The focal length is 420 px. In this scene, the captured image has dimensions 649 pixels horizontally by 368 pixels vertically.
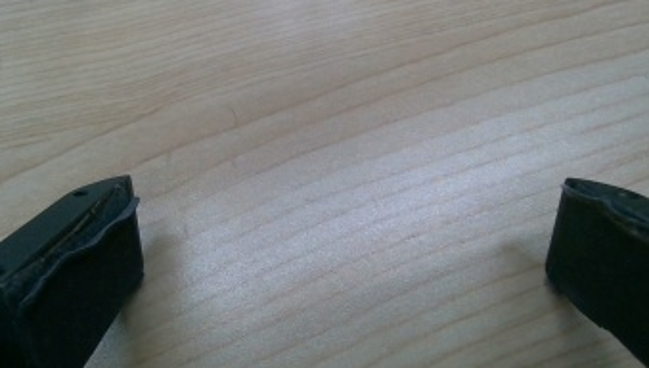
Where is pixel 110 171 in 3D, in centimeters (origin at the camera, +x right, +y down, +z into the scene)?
(-5.5, -0.3, 10.4)

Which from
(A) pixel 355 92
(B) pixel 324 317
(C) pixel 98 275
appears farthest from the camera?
(A) pixel 355 92

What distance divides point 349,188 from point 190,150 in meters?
0.04

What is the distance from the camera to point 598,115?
0.384 ft

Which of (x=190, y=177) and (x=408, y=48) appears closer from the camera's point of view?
(x=190, y=177)

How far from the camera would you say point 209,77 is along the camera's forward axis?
11.7 cm

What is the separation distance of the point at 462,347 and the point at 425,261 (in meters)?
0.02

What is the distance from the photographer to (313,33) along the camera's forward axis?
4.94 inches

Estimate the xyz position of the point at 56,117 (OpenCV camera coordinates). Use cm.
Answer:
(-7.4, -1.8, 10.9)

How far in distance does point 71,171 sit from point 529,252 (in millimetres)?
115

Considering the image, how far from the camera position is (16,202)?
9.9cm

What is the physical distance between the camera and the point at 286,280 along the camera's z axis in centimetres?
9.4

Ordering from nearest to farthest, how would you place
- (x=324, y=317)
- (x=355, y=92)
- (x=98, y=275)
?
(x=98, y=275) → (x=324, y=317) → (x=355, y=92)

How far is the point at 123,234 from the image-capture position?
0.08m

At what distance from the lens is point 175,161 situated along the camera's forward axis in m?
0.10

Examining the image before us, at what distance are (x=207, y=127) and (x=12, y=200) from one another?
52mm

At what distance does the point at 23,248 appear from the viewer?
2.28 inches

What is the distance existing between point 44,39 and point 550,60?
0.15 m

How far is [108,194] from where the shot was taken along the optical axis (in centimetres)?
7.5

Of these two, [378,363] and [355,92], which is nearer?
[378,363]

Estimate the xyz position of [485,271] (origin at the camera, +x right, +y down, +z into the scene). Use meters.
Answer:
(0.037, 0.020, 0.097)

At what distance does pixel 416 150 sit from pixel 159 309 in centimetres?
7.3

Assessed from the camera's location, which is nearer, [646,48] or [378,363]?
[378,363]
